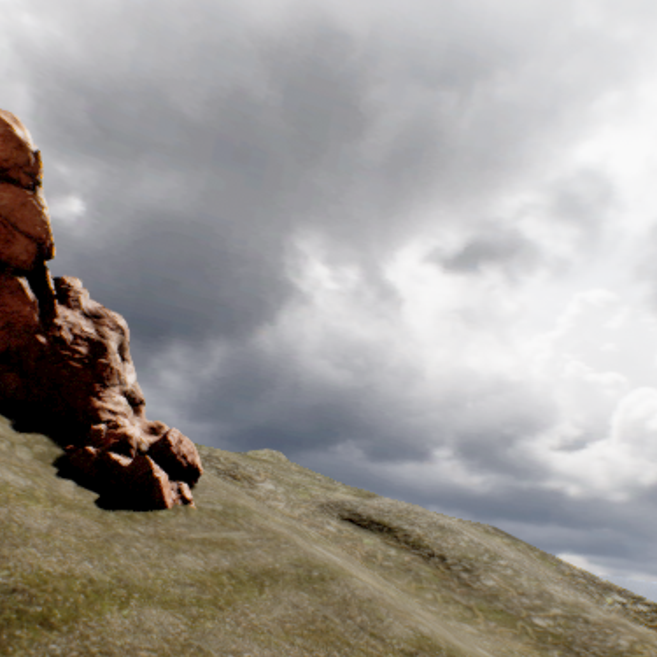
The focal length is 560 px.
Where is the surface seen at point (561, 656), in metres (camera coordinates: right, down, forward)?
(9.66, 13.69, 22.41)

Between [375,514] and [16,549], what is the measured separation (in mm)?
31053

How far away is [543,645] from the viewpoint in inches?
909

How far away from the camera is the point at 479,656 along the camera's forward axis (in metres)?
12.4

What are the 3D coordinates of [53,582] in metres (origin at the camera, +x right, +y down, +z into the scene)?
(-4.09, 3.81, 8.11)

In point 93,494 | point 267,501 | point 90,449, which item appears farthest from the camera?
point 267,501

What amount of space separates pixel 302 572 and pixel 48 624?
5743 millimetres

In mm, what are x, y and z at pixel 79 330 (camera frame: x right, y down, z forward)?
(-7833, 157, 17676)

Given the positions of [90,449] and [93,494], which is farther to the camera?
[90,449]

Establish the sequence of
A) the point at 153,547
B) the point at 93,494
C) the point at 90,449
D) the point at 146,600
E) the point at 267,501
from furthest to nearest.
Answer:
the point at 267,501
the point at 90,449
the point at 93,494
the point at 153,547
the point at 146,600

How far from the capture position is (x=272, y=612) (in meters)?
9.95

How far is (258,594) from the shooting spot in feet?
34.1

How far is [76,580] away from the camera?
8390mm

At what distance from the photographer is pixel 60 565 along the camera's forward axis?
8.58 metres

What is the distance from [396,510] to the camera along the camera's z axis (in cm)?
3795

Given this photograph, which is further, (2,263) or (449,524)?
(449,524)

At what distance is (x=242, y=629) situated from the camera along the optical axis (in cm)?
900

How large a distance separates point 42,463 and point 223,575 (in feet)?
17.9

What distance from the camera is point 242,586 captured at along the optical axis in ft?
34.5

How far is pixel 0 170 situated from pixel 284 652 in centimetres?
1419

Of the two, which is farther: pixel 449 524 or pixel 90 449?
pixel 449 524

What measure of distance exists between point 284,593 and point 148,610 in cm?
314

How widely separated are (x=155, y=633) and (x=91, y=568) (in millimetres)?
1666
